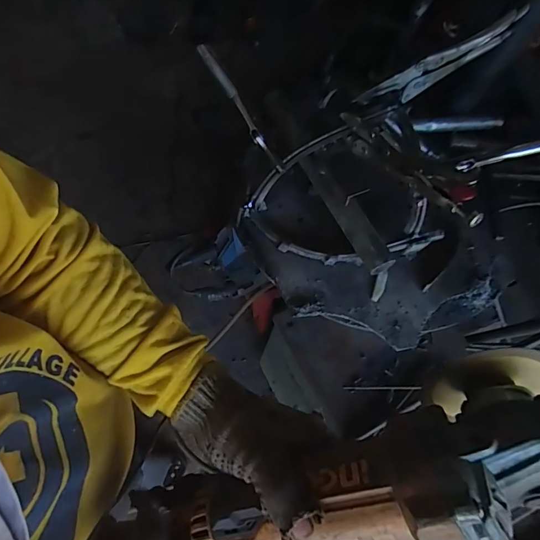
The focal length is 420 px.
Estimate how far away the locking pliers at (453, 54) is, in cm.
48.3
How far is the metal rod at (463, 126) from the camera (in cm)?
62.6
